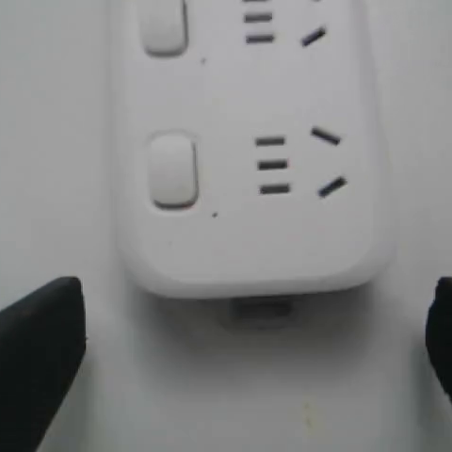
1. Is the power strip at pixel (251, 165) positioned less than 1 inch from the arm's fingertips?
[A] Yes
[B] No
B
